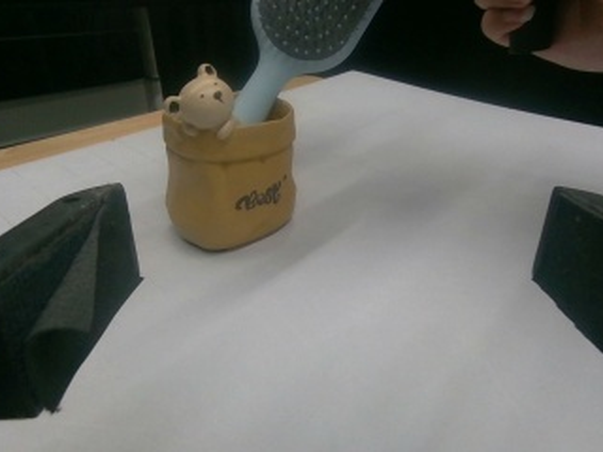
Compute the depth of point <541, 70> in camera coordinates. Use a full sentence. From where the picture was taken, point <541, 70> is about 74.2 cm away.
Compute the depth of point <423, 185> in camera coordinates. Use a full sentence. From where the picture was taken, point <423, 185> is about 49.9 cm away.
Compute the depth of point <543, 161> in camera coordinates. Use a full sentence. From where the picture was taken, point <543, 161> is about 57.0 cm away.
Compute the depth of point <560, 177> in camera coordinates. Use a full sentence. From where the picture was taken, point <560, 177> is about 52.9 cm away.
Compute the depth of point <541, 174> in camera coordinates. Use a full sentence. From where the picture was taken, point <541, 174> is about 53.5 cm away.
Compute the depth of point <368, 170> in camera coordinates. Use a full sentence. From where the picture was taken, point <368, 170> is about 52.8 cm away.
From the camera, how far is point <332, 161>? Use a full sentence. Looking through the camera, point <332, 161> is about 54.8 cm away.
